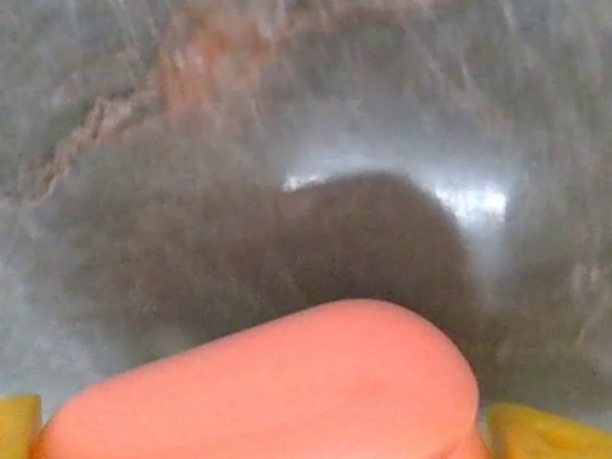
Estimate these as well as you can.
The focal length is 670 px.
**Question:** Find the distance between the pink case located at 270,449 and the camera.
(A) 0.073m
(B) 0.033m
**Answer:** (A) 0.073m

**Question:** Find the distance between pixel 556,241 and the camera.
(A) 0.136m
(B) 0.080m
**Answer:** (B) 0.080m

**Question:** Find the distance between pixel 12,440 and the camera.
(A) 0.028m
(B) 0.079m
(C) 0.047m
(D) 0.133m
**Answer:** (B) 0.079m

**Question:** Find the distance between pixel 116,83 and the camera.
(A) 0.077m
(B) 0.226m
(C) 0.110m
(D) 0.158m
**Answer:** (A) 0.077m

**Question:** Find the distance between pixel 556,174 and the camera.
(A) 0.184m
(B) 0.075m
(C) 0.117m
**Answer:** (B) 0.075m

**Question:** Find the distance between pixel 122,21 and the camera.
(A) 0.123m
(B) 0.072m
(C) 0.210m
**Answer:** (B) 0.072m

